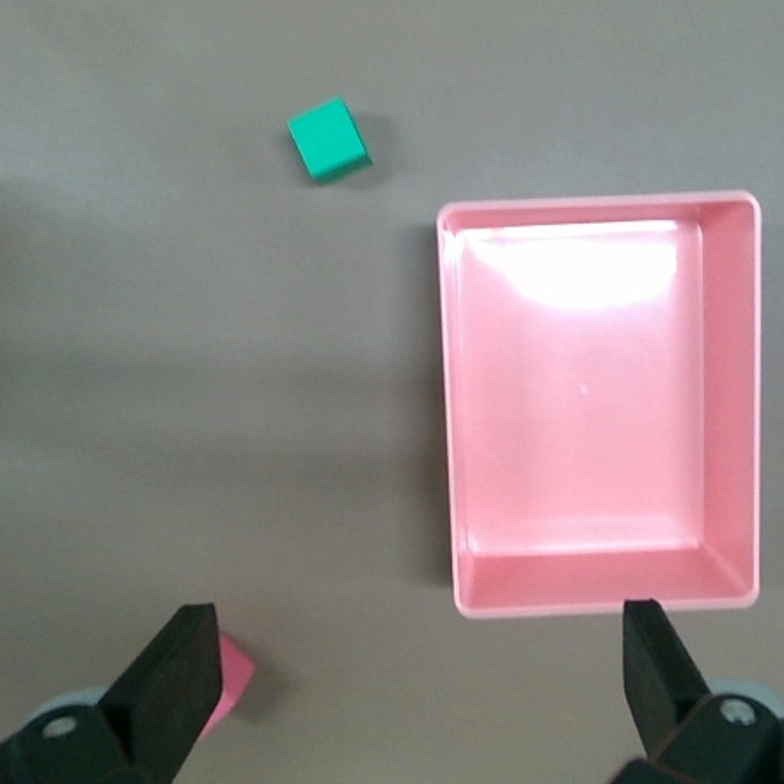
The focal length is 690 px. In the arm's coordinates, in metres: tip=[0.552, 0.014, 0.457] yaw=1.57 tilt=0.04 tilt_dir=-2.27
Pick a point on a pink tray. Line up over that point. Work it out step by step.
Pink tray: pixel (600, 211)
Spot straight below the gripper: (465, 380)
Error right in the image ≈ 0.111 m
Error up in the image ≈ 0.142 m
Image right, in the arm's axes = (cos(yaw), sin(yaw)) = (cos(1.57), sin(1.57)) = (0.001, 1.000)
Image up, in the arm's axes = (-sin(yaw), cos(yaw)) = (-1.000, 0.001)
Move = error right * image right + error up * image up = 0.111 * (0.001, 1.000) + 0.142 * (-1.000, 0.001) = (-0.142, 0.111) m
Goal = tip + move = (0.552, 0.014) + (-0.142, 0.111) = (0.410, 0.125) m
Length of the move = sqrt((-0.142)^2 + 0.111^2) = 0.180 m
Lined up already (within 0.02 m)? 0.180 >= 0.02, so no
